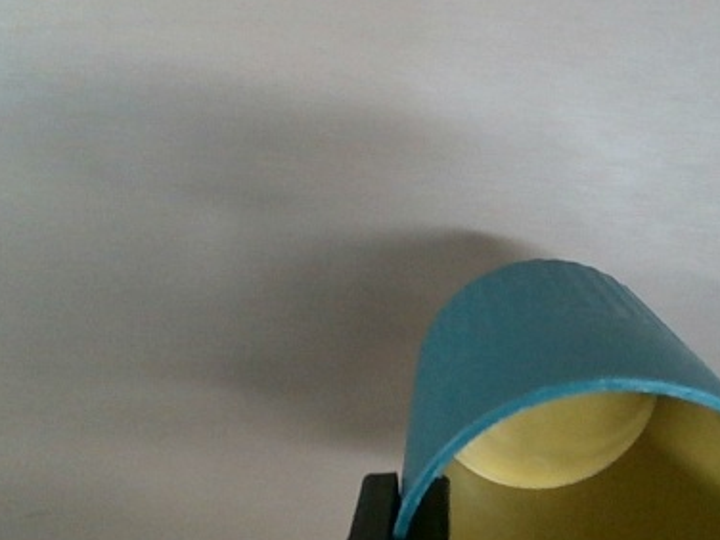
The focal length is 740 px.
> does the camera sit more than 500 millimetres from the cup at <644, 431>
No.
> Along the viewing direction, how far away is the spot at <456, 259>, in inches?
Around 11.1 inches.
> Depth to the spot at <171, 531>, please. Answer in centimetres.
31.7 centimetres.
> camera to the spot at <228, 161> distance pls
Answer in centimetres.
Depth: 28.7 centimetres.
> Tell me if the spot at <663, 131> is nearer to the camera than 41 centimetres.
Yes.
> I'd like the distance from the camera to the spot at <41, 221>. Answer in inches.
Roughly 11.9 inches.
